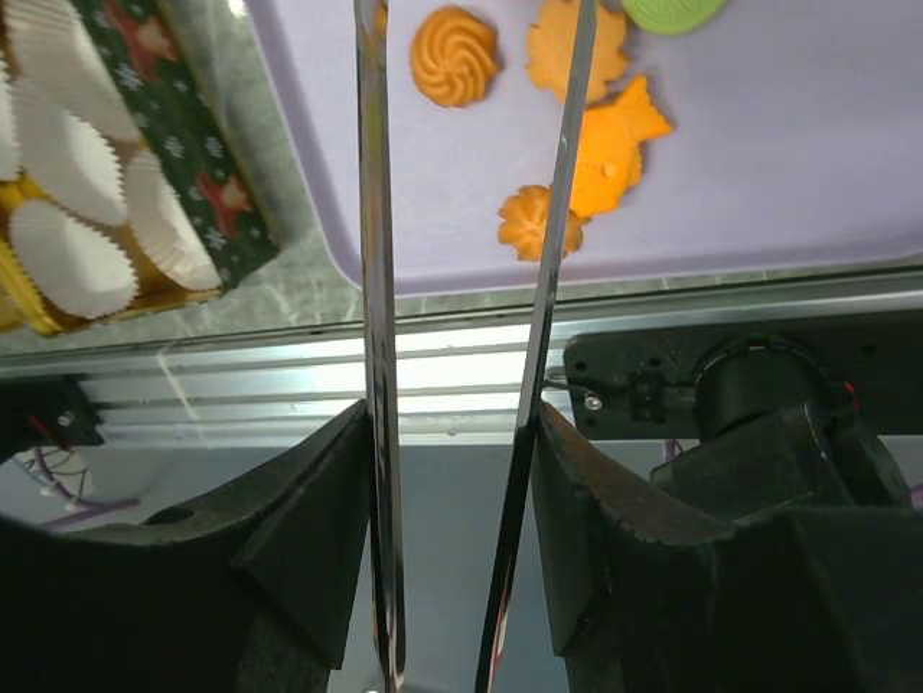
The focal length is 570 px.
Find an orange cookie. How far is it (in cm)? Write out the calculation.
Pixel: (453, 51)
Endpoints: (414, 37), (492, 78)
Size in pixels = √((492 − 414)² + (78 − 37)²) = 88 px
Physical size ≈ 4.0 cm
Distance from the camera = focal length × physical size ÷ size in pixels = 570 × 4.0 ÷ 88 = 25.9 cm
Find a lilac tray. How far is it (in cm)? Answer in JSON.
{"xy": [789, 165], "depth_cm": 25.1}
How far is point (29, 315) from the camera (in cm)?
36.3
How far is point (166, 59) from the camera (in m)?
0.284
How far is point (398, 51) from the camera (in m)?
0.268
